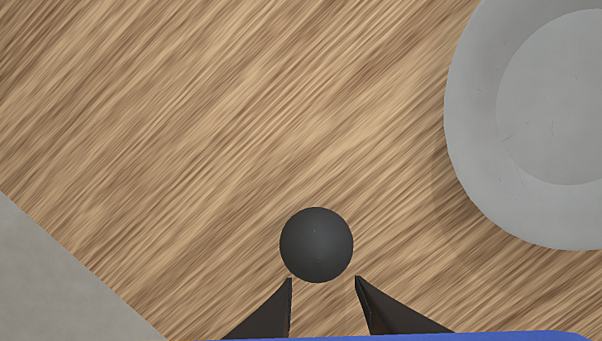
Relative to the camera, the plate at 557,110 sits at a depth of 8.7 in.
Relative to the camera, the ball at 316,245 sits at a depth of 7.3 in.
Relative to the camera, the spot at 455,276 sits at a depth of 9.7 in.
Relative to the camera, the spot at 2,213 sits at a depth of 43.5 in.
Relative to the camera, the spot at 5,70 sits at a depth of 8.7 in.
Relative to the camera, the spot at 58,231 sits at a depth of 9.5 in.
